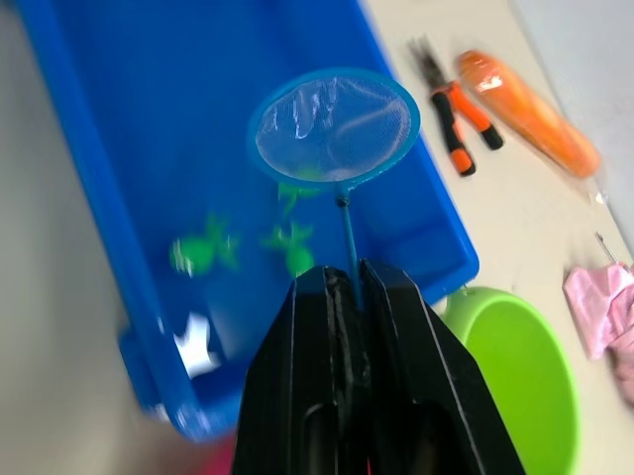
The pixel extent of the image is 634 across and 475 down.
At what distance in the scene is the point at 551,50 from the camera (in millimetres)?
591

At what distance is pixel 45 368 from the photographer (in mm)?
172

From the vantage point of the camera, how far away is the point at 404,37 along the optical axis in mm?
401

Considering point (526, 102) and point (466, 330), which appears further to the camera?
point (526, 102)

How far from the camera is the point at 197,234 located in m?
0.21

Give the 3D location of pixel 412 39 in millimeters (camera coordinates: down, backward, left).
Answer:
(-209, -408, -102)

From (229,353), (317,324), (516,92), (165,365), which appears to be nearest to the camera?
(317,324)

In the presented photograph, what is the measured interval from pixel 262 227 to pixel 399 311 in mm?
172

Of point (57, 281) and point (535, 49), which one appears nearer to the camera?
point (57, 281)

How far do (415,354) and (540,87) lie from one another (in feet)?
2.11

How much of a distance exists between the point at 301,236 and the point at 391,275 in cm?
16.8

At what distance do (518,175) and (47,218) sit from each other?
18.09 inches

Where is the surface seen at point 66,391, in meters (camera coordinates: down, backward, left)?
(0.071, -0.174, 0.114)

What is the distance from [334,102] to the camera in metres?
0.18

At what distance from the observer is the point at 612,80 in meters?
0.55

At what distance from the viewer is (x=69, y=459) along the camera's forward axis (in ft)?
0.55

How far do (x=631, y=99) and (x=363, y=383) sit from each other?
687mm

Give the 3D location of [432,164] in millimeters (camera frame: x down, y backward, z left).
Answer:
(-44, -243, -73)

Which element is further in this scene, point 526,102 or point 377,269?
point 526,102

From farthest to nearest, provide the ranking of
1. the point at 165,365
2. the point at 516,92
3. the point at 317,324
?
1. the point at 516,92
2. the point at 165,365
3. the point at 317,324

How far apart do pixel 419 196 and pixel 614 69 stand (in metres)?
0.51

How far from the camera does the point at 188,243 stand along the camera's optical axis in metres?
0.20

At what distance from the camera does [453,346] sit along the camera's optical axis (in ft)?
0.21
